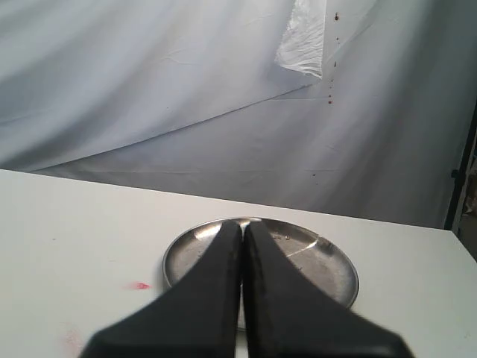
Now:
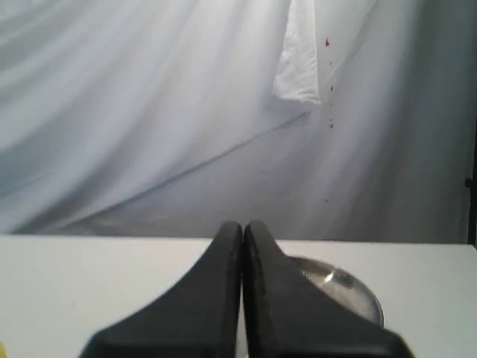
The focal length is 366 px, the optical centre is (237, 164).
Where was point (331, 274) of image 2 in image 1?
[314, 242]
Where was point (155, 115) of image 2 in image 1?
[152, 66]
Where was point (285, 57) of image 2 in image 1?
[292, 26]
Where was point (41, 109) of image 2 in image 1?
[34, 44]
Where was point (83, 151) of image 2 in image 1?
[74, 94]
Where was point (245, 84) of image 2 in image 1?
[249, 47]
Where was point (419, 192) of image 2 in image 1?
[404, 178]
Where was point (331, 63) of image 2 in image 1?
[339, 37]
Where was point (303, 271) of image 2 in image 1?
[286, 236]
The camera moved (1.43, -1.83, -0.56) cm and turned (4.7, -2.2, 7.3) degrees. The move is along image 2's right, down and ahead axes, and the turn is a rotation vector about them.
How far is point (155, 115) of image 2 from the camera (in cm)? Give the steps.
Same point in image 1: (152, 66)
Lens distortion: small
Without the rotation = (152, 66) rotated by (-4.7, 2.2, -7.3) degrees = (158, 108)
Parallax in y = 108 - 115 = -7 px, too small to triangulate
Depth ~ 120.2 cm
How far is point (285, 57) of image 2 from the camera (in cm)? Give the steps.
Same point in image 1: (292, 26)
Lens distortion: small
Without the rotation = (292, 26) rotated by (-4.7, 2.2, -7.3) degrees = (289, 52)
Parallax in y = 52 - 57 = -5 px, too small to triangulate
Depth ~ 113.5 cm
